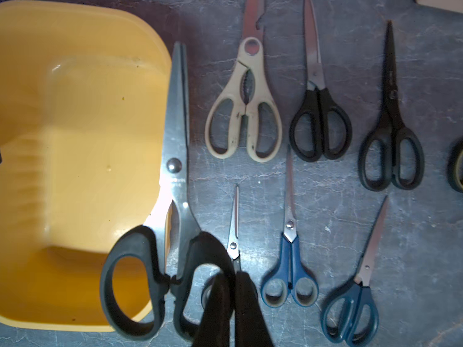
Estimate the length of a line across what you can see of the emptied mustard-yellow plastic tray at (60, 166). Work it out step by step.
Physical span ≈ 24.5 cm
Opposite edges: (46, 329), (69, 3)
Span in pixels = sqrt((69 - 46)^2 + (329 - 3)^2) = 327 px
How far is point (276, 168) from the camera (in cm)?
23.8
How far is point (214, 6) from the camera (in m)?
0.23
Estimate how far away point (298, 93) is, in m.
0.23
